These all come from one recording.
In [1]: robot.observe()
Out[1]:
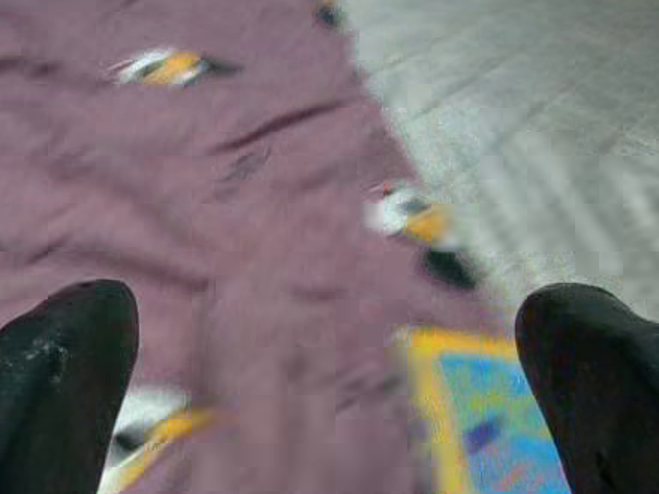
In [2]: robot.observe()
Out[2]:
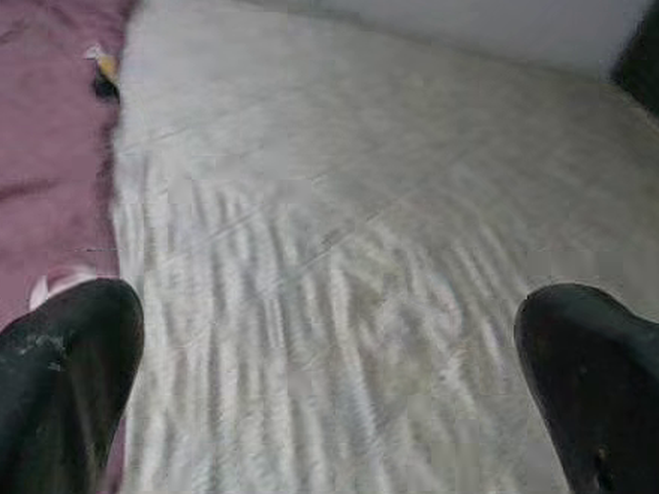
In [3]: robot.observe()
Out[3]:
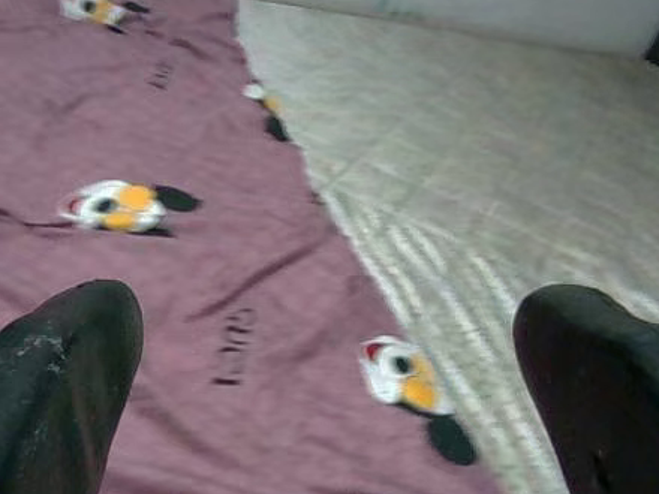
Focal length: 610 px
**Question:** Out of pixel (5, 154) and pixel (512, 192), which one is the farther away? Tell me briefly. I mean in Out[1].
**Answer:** Between pixel (5, 154) and pixel (512, 192), the more distant from the lens is pixel (512, 192).

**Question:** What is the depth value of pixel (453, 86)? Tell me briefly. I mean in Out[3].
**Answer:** Relative to the camera, pixel (453, 86) sits at a depth of 118 cm.

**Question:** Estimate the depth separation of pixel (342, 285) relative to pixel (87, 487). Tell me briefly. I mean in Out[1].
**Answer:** Compared with pixel (87, 487), pixel (342, 285) is farther from the lens by 35 cm.

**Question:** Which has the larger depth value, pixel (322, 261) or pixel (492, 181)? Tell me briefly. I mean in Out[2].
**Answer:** Of pixel (322, 261) and pixel (492, 181), the one sitting further away is pixel (492, 181).

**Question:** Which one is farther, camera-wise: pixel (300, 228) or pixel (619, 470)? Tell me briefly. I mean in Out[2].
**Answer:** Comparing pixel (619, 470) and pixel (300, 228), the more distant object is pixel (300, 228).

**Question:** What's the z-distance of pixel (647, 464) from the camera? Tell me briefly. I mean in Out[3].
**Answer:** Pixel (647, 464) has a depth from the camera of 7 cm.

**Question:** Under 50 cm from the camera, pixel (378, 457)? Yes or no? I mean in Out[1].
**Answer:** yes

